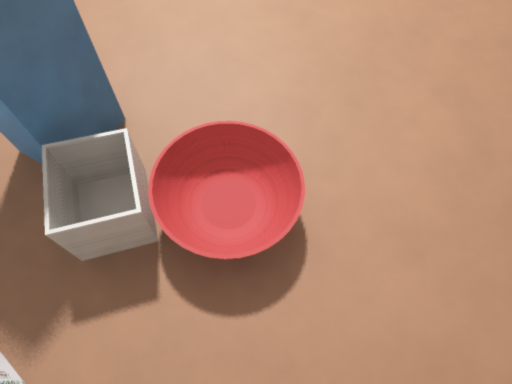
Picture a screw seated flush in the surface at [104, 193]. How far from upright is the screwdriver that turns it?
~0 deg
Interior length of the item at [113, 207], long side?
~0.071m
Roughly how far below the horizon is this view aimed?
~63 deg
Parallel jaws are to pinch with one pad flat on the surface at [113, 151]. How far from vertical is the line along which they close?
~90 deg
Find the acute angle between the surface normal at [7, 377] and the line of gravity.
~90 deg
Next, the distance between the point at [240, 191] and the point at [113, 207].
~0.117m
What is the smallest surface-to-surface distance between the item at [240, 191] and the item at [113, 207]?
~0.004m
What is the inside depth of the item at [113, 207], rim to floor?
~0.062m
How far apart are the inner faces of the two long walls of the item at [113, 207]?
~0.059m
